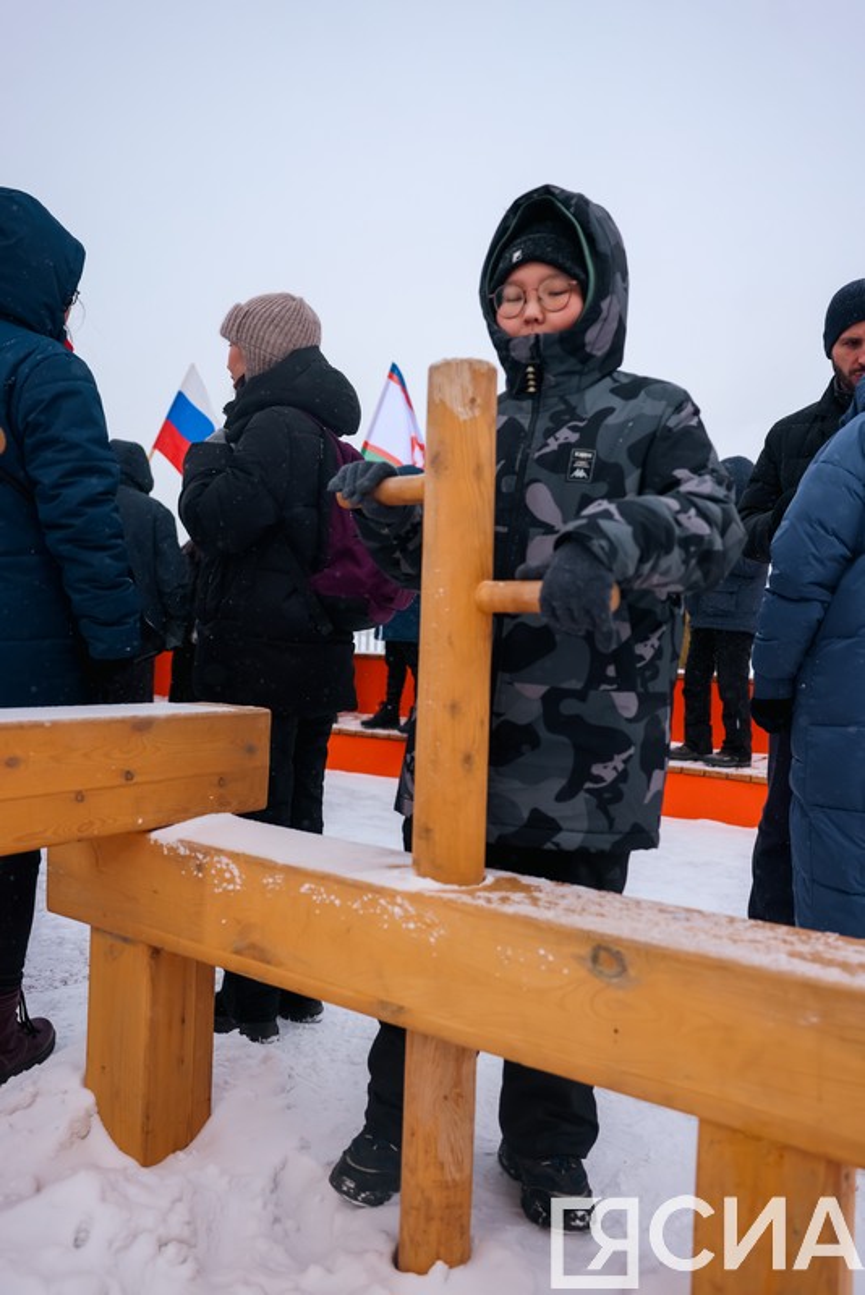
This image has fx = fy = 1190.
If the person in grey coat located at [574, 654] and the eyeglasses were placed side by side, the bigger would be the person in grey coat.
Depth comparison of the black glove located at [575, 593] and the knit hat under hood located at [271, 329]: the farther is the knit hat under hood.
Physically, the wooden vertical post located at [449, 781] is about 4.2 feet in length.
